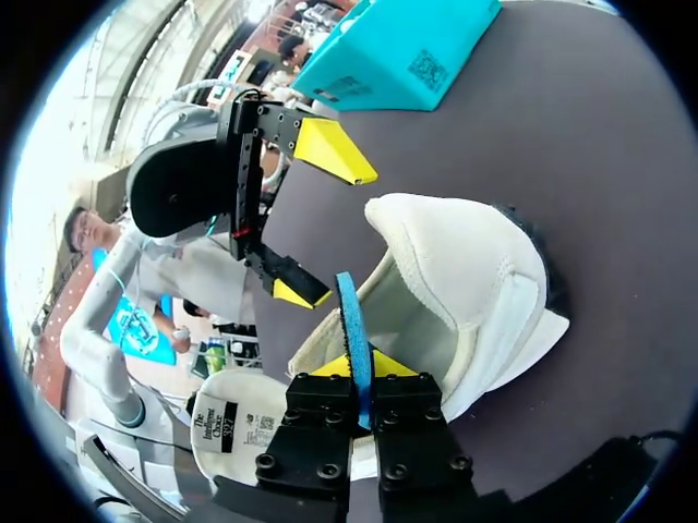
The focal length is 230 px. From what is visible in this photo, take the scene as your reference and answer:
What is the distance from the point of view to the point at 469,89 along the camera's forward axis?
0.180 meters

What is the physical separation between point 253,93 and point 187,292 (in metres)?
0.946

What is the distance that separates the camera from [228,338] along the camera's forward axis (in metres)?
1.839

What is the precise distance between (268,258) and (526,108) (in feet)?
0.845

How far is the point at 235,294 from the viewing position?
822 mm

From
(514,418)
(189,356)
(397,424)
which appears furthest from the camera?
(189,356)

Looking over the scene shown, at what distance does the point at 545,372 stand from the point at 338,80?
15.88 inches

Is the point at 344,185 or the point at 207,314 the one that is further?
the point at 207,314

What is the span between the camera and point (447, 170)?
0.196 metres

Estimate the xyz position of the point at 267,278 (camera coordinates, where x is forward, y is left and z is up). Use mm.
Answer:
(157, 71, -8)

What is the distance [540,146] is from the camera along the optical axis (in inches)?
4.78

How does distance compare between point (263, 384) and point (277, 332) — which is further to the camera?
point (277, 332)

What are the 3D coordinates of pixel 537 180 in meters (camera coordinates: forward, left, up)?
(0.125, -0.127, 0.065)

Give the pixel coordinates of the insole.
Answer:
(349, 316)

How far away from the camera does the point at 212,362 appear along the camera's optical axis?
1.576 meters

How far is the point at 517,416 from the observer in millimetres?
103

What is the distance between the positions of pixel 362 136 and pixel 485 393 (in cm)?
38.8

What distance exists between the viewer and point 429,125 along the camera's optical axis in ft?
0.736
